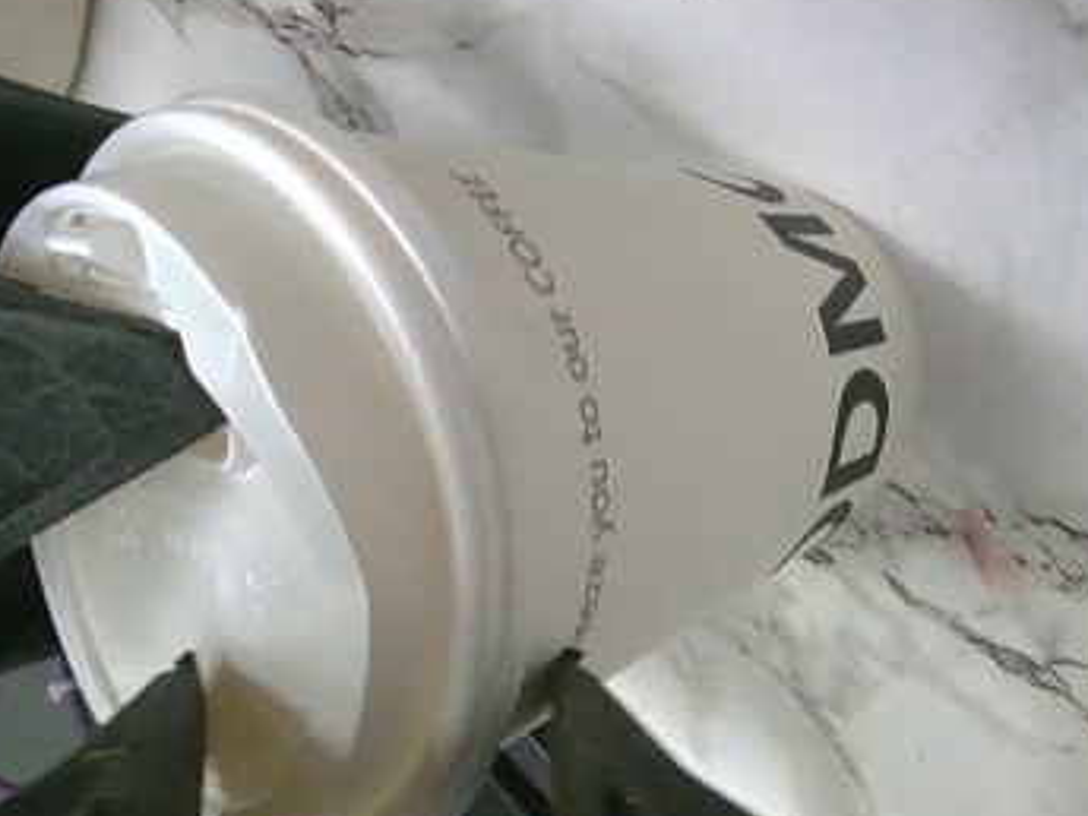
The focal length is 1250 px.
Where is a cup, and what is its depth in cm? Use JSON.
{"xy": [545, 400], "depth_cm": 12.5}
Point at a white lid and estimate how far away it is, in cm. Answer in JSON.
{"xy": [308, 548], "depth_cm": 12.0}
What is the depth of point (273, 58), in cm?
30.3
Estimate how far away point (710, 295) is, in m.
0.15
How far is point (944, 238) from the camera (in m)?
0.19
